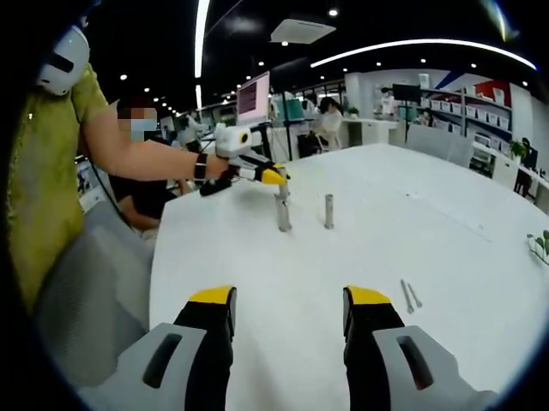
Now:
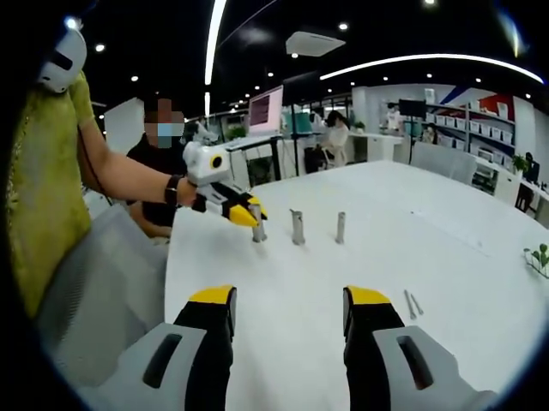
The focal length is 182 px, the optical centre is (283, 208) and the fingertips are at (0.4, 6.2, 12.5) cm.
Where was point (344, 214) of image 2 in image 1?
[331, 196]
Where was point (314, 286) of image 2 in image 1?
[302, 275]
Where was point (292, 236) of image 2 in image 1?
[278, 223]
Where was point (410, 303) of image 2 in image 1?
[407, 294]
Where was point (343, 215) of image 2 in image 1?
[331, 197]
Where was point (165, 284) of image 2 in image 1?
[151, 278]
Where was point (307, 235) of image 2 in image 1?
[296, 221]
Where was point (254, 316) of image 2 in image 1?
[252, 308]
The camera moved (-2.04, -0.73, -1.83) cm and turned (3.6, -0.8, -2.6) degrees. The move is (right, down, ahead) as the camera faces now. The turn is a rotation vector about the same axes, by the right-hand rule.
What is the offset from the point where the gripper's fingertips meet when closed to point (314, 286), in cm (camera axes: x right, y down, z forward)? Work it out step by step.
Same point in image 1: (302, 275)
Lens distortion: too large to triangulate
Estimated depth ≈ 25.0 cm
Right of the camera ≈ 4.5 cm
Down from the camera ≈ 11.6 cm
Offset = (right, down, depth) − fingertips = (4.5, 11.6, 25.0) − (0.4, 6.2, 12.5) = (4.1, 5.4, 12.5) cm
Between the fingers? no
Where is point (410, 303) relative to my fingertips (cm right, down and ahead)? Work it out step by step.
Same point in image 1: (407, 294)
Lens distortion: too large to triangulate
Estimated depth ≈ 18.3 cm
Right of the camera ≈ 17.8 cm
Down from the camera ≈ 13.3 cm
Offset = (right, down, depth) − fingertips = (17.8, 13.3, 18.3) − (0.4, 6.2, 12.5) = (17.4, 7.1, 5.8) cm
Between the fingers? no
